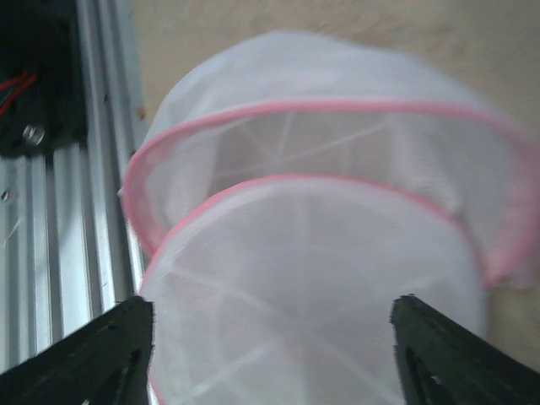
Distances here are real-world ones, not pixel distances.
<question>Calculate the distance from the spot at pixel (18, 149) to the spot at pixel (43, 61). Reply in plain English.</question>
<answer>Close to 7.5 cm.</answer>
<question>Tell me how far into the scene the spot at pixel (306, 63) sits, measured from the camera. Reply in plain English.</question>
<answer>Somewhere near 15.1 cm.</answer>
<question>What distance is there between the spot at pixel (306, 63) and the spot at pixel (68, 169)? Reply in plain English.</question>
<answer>Somewhere around 19.8 cm.</answer>
